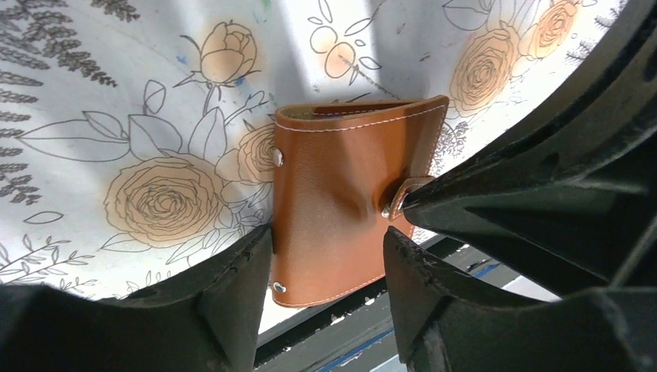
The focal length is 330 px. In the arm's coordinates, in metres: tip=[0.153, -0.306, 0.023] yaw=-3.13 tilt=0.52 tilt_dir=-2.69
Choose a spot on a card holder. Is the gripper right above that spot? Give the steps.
Card holder: pixel (341, 201)
Where the gripper would land: (325, 231)
Offset right in the image ≈ 0.005 m
Offset up in the image ≈ 0.018 m
Image right, in the arm's axes = (cos(yaw), sin(yaw)) = (cos(-3.13), sin(-3.13)) = (-1.000, -0.012)
Image up, in the arm's axes = (-sin(yaw), cos(yaw)) = (0.012, -1.000)
Move = offset right · image right + offset up · image up = 0.005 · (-1.000, -0.012) + 0.018 · (0.012, -1.000) = (-0.005, -0.018) m
New position = tip + move = (0.153, -0.306) + (-0.005, -0.018) = (0.148, -0.324) m
Length of the move = √((-0.005)² + (-0.018)²) = 0.019 m
Lined up (within 0.02 m)? 0.019 < 0.02, so yes
